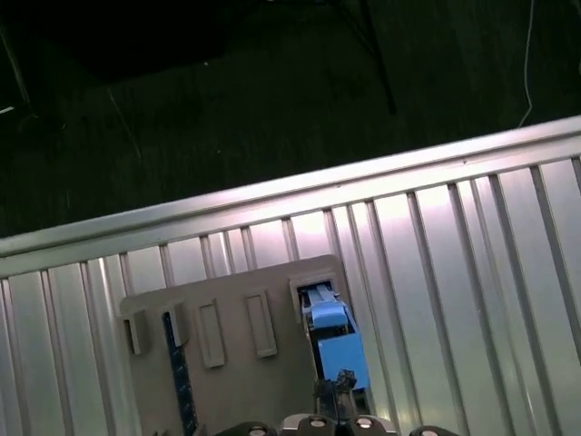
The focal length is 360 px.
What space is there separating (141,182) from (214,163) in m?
0.232

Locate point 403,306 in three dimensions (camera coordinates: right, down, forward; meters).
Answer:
(0.104, 0.078, 0.330)

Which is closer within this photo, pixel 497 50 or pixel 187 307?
pixel 187 307

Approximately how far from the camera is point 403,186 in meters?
0.333

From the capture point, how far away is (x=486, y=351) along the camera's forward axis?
33.0 cm

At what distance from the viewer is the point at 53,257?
12.95 inches

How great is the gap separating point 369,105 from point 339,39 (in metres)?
0.227

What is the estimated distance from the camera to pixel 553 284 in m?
0.331

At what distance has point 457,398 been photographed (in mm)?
329

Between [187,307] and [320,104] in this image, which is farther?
[320,104]

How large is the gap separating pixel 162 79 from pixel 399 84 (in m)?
0.726

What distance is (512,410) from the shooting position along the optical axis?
0.329 m

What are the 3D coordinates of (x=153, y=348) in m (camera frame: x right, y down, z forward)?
(-0.123, 0.113, 0.321)

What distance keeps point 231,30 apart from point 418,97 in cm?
60.8

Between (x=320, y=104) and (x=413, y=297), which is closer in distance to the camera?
(x=413, y=297)

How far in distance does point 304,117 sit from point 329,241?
82.0 cm

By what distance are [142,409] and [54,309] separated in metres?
0.122

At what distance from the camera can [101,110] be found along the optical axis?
1.104 m

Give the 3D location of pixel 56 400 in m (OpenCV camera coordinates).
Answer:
(-0.214, 0.163, 0.325)

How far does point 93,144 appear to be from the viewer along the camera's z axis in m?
1.101

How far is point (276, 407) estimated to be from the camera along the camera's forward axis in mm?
322
